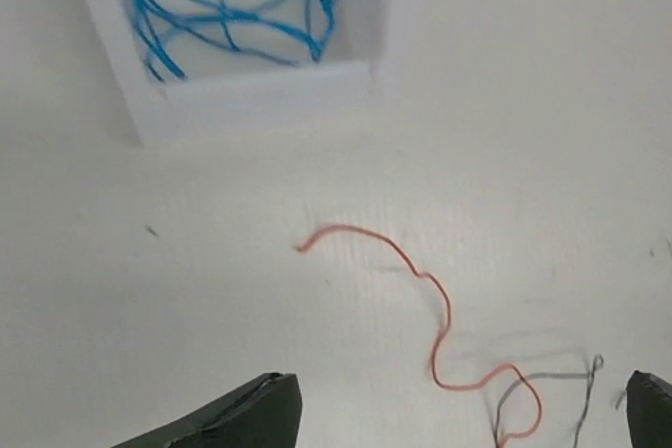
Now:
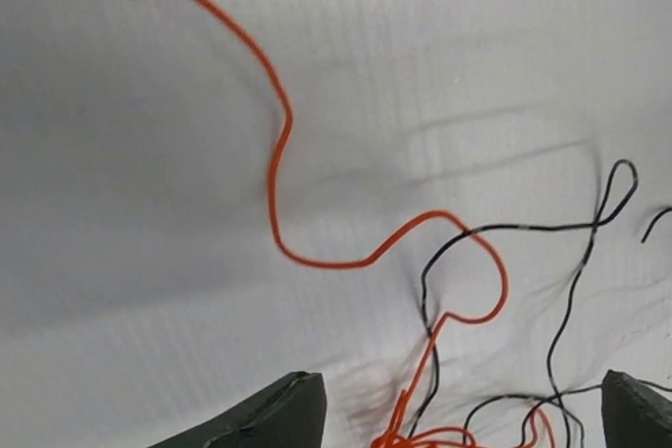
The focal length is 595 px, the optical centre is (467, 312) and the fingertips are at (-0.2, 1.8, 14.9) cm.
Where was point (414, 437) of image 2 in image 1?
out of view
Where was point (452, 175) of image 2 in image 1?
[515, 356]
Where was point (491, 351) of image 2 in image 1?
out of view
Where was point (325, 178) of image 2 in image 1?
[458, 355]
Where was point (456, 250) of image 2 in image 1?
[516, 391]
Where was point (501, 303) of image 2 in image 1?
[537, 424]
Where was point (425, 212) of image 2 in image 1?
[503, 364]
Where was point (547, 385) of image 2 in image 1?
out of view
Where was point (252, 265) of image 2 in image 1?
[416, 396]
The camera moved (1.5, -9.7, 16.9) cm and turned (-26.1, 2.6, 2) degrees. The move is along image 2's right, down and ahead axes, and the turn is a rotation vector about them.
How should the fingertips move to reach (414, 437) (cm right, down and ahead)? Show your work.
Same point in image 1: out of view, so can't triangulate
Estimated depth ≈ 22.4 cm
Right of the camera = (x − centre x) × depth / focal length = (414 − 467) × 22.4 / 595 = -2.0 cm
Down from the camera = (y − centre y) × depth / focal length = (437 − 312) × 22.4 / 595 = 4.7 cm
Offset = (right, down, depth) − fingertips = (-2.0, 4.7, 22.4) − (-0.2, 1.8, 14.9) = (-1.8, 2.9, 7.5) cm
Would the fingertips close on that exact spot? no
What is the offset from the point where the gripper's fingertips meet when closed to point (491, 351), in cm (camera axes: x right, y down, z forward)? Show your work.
Same point in image 1: out of view, so can't triangulate
Estimated depth ≈ 22.8 cm
Right of the camera = (x − centre x) × depth / focal length = (491 − 467) × 22.8 / 595 = 0.9 cm
Down from the camera = (y − centre y) × depth / focal length = (351 − 312) × 22.8 / 595 = 1.5 cm
Offset = (right, down, depth) − fingertips = (0.9, 1.5, 22.8) − (-0.2, 1.8, 14.9) = (1.1, -0.3, 7.9) cm
Would the fingertips close on that exact spot? no
